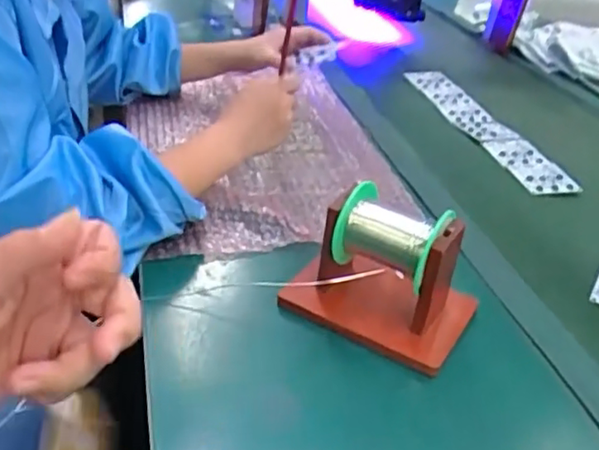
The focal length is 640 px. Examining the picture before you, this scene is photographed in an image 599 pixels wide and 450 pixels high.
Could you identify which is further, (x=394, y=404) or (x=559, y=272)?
(x=559, y=272)

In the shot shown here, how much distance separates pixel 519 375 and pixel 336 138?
1.334ft

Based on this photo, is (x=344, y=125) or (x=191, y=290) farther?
(x=344, y=125)

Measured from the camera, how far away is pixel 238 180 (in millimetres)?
689

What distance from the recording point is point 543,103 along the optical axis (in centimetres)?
103.8

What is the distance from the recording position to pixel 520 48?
4.395 feet

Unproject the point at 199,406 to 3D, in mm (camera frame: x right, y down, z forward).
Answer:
(-66, 120, 424)

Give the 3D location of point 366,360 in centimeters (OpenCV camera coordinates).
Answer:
(4.9, 9.9, 47.0)

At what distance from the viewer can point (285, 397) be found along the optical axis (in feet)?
1.416

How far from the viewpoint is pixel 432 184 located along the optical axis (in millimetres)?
701

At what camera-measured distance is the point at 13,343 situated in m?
0.286

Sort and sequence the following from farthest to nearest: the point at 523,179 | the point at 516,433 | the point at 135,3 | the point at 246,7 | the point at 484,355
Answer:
the point at 135,3
the point at 246,7
the point at 523,179
the point at 484,355
the point at 516,433

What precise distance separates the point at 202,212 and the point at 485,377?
0.925 ft

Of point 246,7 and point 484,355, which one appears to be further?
point 246,7

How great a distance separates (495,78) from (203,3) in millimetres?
776

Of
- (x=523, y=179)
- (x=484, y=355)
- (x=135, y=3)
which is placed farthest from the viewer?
(x=135, y=3)

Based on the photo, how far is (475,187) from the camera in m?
0.727

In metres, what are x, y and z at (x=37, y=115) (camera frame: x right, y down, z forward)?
(-0.214, -0.090, 0.523)

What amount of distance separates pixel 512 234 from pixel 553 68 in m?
0.723

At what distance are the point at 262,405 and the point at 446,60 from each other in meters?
0.870

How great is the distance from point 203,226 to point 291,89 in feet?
0.596

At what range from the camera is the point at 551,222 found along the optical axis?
702 millimetres

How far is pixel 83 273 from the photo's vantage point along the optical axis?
0.276 metres
